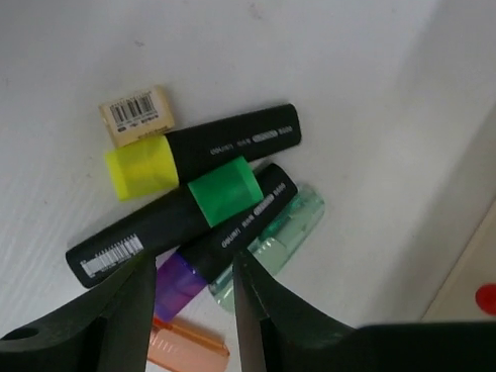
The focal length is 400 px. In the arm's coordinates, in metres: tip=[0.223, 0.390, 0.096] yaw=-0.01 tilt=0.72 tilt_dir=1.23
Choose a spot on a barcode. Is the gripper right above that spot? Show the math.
Barcode: pixel (130, 246)
Where the gripper would land: (168, 224)
Offset right in the image ≈ -0.019 m
Offset up in the image ≈ -0.010 m
Image right, in the arm's axes = (cos(yaw), sin(yaw)) = (cos(-0.01), sin(-0.01)) = (1.000, -0.010)
Image up, in the arm's axes = (-sin(yaw), cos(yaw)) = (0.010, 1.000)
Move = offset right · image right + offset up · image up = -0.019 · (1.000, -0.010) + (-0.010) · (0.010, 1.000) = (-0.019, -0.010) m
Goal = tip + move = (0.223, 0.390) + (-0.019, -0.010) = (0.204, 0.380) m
Distance to move = √((-0.019)² + (-0.010)²) = 0.021 m
Lined up (within 0.02 m)? 0.021 ≥ 0.02, so no
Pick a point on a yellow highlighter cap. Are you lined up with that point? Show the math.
Yellow highlighter cap: pixel (141, 168)
Where the gripper would land: (168, 224)
Offset right in the image ≈ -0.011 m
Offset up in the image ≈ 0.028 m
Image right, in the arm's axes = (cos(yaw), sin(yaw)) = (cos(-0.01), sin(-0.01)) = (1.000, -0.010)
Image up, in the arm's axes = (-sin(yaw), cos(yaw)) = (0.010, 1.000)
Move = offset right · image right + offset up · image up = -0.011 · (1.000, -0.010) + 0.028 · (0.010, 1.000) = (-0.011, 0.028) m
Goal = tip + move = (0.223, 0.390) + (-0.011, 0.028) = (0.212, 0.418) m
Distance to move = √((-0.011)² + 0.028²) = 0.030 m
Lined up (within 0.02 m)? 0.030 ≥ 0.02, so no
